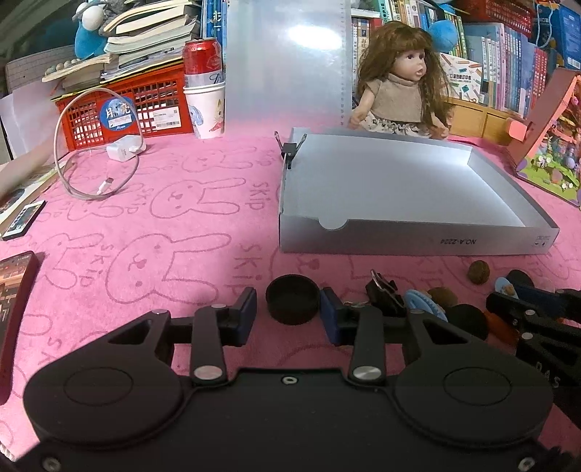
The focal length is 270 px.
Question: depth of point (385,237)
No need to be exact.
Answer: 194 millimetres

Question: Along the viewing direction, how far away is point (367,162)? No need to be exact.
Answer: 345 millimetres

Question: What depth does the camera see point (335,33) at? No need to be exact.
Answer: 379 millimetres

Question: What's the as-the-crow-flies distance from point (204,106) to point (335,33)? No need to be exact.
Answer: 264 millimetres

